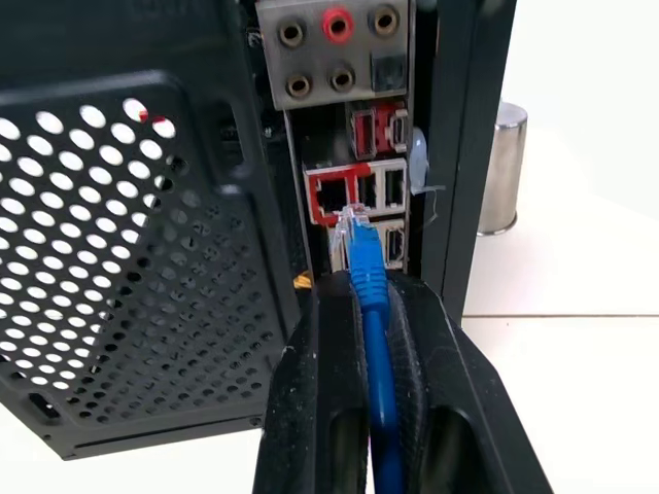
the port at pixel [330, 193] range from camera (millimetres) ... 133
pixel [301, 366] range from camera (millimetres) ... 64
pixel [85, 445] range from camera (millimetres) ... 190
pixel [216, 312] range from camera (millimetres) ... 152
